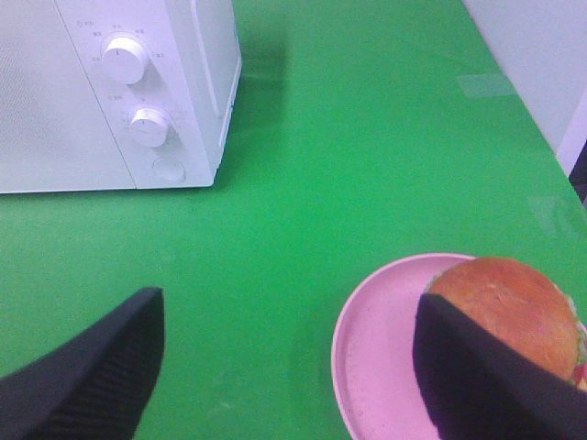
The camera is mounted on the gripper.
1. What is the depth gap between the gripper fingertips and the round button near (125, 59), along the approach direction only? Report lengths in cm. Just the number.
32.8
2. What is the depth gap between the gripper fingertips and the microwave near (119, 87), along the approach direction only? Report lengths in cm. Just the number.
36.1
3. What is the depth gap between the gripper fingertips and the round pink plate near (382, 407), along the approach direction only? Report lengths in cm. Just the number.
17.6
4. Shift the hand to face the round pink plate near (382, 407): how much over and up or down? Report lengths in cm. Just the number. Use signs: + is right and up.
(7.2, -20.4)
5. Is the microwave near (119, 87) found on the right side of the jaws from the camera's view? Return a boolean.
False
